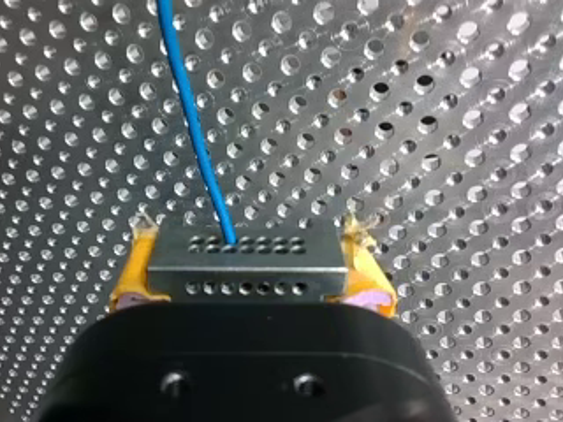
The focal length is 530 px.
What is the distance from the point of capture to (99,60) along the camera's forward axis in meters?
0.279

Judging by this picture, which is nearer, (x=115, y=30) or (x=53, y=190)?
(x=115, y=30)

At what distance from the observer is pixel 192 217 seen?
31.9 centimetres

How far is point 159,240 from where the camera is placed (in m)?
0.120

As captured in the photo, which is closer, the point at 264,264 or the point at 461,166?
the point at 264,264

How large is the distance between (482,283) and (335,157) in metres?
0.111

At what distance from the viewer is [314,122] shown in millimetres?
272

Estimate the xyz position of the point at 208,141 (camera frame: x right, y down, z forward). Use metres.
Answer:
(-0.040, -0.038, 0.288)

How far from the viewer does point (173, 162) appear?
30.2 centimetres

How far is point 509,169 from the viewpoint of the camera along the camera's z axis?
264 millimetres

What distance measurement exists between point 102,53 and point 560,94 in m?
0.222

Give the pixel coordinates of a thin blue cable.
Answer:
[190, 113]

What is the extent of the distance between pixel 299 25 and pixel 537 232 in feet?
0.518

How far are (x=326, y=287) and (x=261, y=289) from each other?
14mm

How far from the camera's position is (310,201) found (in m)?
0.296

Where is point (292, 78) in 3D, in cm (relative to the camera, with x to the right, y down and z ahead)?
(0.6, -6.5, 26.2)

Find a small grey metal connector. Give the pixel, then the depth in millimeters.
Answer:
(243, 257), 113 millimeters

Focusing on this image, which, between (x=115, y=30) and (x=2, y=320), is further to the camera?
(x=2, y=320)

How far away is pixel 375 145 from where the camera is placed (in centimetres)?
27.1
